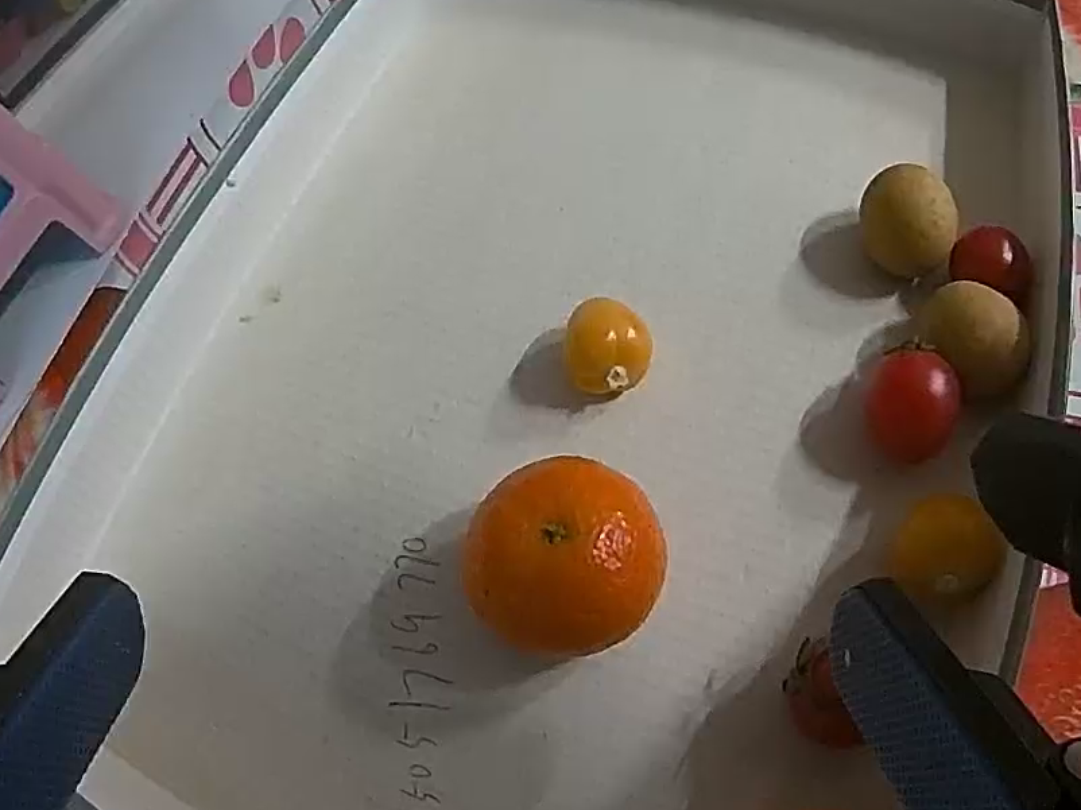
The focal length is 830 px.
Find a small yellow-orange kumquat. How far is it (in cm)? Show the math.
Location: (607, 345)
Edge pixels: (607, 297), (607, 399)
Apparent size = 399 − 297 = 102 px
Actual size ≈ 2.3 cm
Distance = focal length × actual size ÷ apparent size = 830 × 2.3 ÷ 102 = 18.7 cm
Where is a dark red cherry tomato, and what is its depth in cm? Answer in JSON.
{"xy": [991, 260], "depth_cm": 17.3}
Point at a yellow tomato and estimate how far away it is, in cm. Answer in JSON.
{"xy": [948, 547], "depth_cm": 14.6}
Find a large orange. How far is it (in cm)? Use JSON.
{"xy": [564, 554], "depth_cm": 14.5}
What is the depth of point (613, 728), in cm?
15.8
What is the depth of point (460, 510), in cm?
18.9
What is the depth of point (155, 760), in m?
0.171
